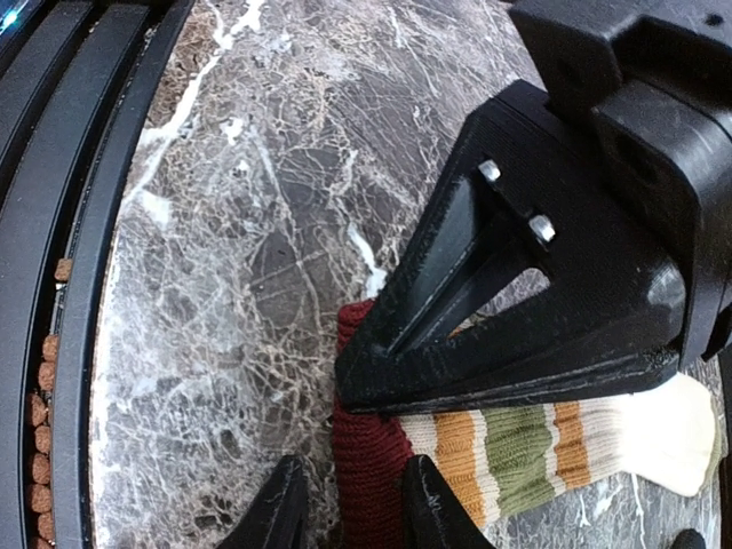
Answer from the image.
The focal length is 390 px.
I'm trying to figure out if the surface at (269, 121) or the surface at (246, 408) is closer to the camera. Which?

The surface at (246, 408), by the look of it.

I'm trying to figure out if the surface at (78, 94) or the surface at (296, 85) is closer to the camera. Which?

The surface at (78, 94), by the look of it.

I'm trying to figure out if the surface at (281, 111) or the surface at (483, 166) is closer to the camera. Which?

The surface at (483, 166), by the look of it.

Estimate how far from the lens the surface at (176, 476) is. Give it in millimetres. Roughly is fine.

Approximately 85 mm.

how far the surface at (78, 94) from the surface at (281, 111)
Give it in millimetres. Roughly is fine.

Somewhere around 80 mm.

